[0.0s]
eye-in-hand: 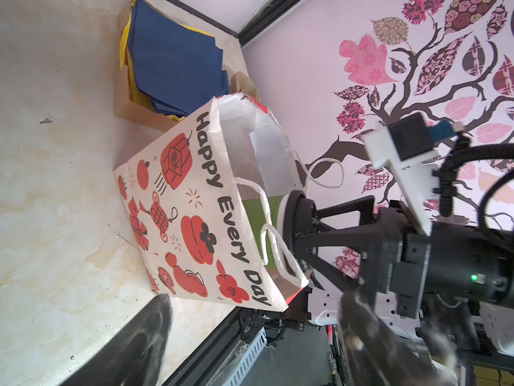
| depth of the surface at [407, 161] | 179 millimetres |
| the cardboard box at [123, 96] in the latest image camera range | 342 millimetres |
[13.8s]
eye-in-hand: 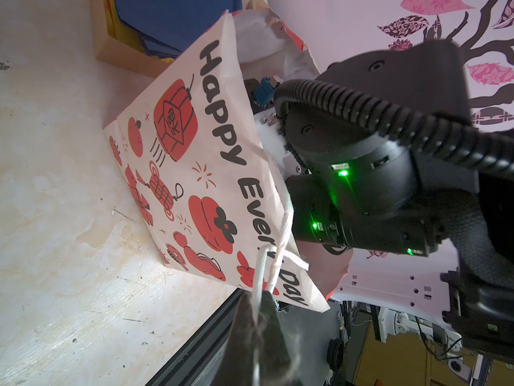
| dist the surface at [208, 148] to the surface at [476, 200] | 131 millimetres |
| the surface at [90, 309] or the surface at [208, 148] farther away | The surface at [90, 309] |
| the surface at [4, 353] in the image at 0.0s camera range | 237 millimetres |
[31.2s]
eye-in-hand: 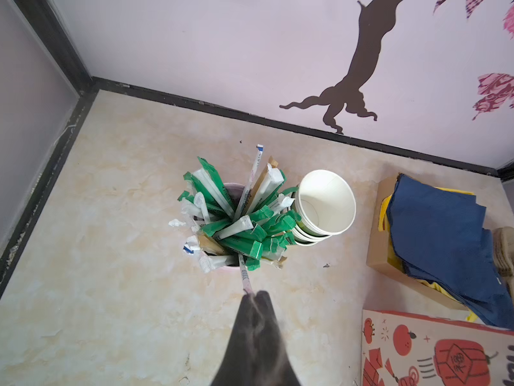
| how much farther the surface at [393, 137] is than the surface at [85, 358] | 279 millimetres |
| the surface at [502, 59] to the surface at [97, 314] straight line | 832 millimetres |
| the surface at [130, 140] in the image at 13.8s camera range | 208 millimetres |
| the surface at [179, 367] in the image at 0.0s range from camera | 386 millimetres |
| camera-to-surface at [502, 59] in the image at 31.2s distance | 408 millimetres |
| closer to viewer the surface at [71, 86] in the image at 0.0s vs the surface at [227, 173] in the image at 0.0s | The surface at [227, 173] in the image at 0.0s |
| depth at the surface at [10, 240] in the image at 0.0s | 250 millimetres |
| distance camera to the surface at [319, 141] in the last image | 549 millimetres |
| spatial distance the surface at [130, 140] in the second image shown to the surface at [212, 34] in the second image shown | 144 millimetres |
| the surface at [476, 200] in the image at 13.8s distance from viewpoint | 94 millimetres |
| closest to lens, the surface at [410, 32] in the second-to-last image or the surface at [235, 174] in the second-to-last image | The surface at [235, 174] in the second-to-last image |
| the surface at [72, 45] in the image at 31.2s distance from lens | 422 millimetres |
